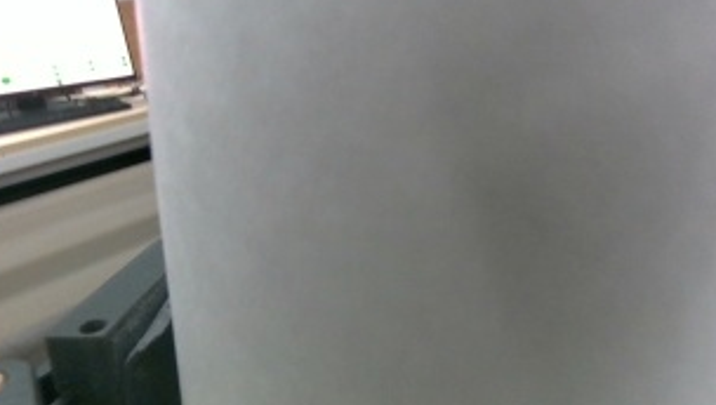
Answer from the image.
Give me the range from the camera to the spot at pixel [100, 142]. Round it. Answer in a sentence.
The camera is separated from the spot at pixel [100, 142] by 4 feet.
What is the depth value of the lit monitor? Round it. Answer in a sentence. If something is missing from the image, reply can't see it.
The z-distance from the camera to the lit monitor is 5 feet.
camera to the spot at pixel [52, 85] distance pls
Round it. Answer in a sentence.
The camera is separated from the spot at pixel [52, 85] by 5 feet.
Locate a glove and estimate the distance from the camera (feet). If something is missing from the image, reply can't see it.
can't see it
